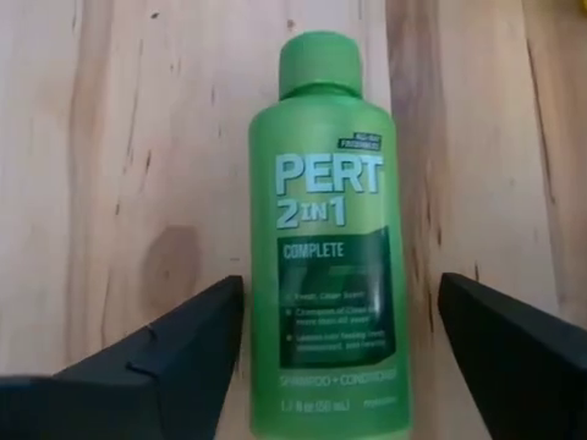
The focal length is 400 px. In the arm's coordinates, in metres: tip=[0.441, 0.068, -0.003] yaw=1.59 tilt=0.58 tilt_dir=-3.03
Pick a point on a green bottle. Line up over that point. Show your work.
Green bottle: at (328, 245)
Going straight down, the gripper lands at: (349, 288)
Gap right in the image ≈ -0.006 m
Gap up in the image ≈ 0.007 m
Image right, in the arm's axes = (cos(yaw), sin(yaw)) = (cos(1.59), sin(1.59)) = (-0.019, 1.000)
Image up, in the arm's axes = (-sin(yaw), cos(yaw)) = (-1.000, -0.019)
Move = gap right × image right + gap up × image up = -0.006 × (-0.019, 1.000) + 0.007 × (-1.000, -0.019) = (-0.007, -0.006) m
Goal = tip + move = (0.441, 0.068) + (-0.007, -0.006) = (0.434, 0.062) m
Length of the move = √((-0.007)² + (-0.006)²) = 0.009 m
Already lined up (within 0.02 m)? 0.009 < 0.02, so yes
